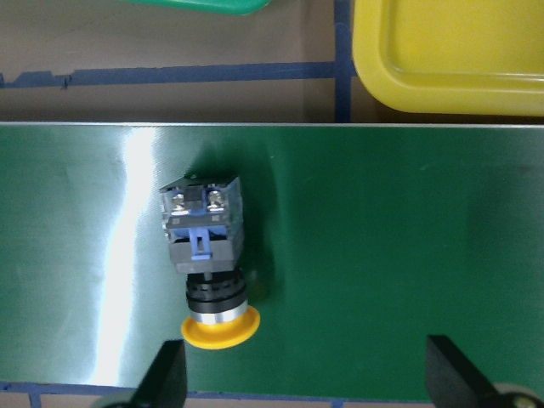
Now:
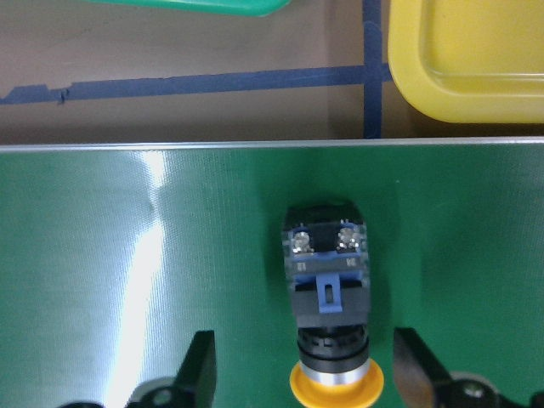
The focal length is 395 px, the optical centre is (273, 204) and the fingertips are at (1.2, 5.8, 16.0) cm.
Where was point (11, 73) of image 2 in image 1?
[19, 60]
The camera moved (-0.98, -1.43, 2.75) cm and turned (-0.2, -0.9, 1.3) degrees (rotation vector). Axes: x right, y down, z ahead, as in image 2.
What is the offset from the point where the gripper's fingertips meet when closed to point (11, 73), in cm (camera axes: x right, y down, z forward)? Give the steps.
Match in image 1: (19, 60)
Lens distortion: small
Corrected for the turn = (19, 60) rotated by (0.2, 0.9, -1.3) degrees = (24, 66)
Disparity in x = 24 - 11 = 13 px
Pixels from centre = 24 - 273 = -249 px
Depth = (focal length × move right - pixels from centre × move ahead) / disparity = (395 × (-0.98) - (-249) × 2.75) / 13 = (-387.1 - (-684.75)) / 13 = 297.65 / 13 = 22.9 cm
Right of the camera = (x - centre x) × depth / focal length = (11 - 273) × 22.9 / 395 = -15.2 cm
Down from the camera = (y - centre y) × depth / focal length = (73 - 204) × 22.9 / 395 = -7.6 cm
Offset = (right, down, depth) - fingertips = (-15.2, -7.6, 22.9) - (1.2, 5.8, 16.0) = (-16.4, -13.4, 6.9) cm
Between the fingers? no
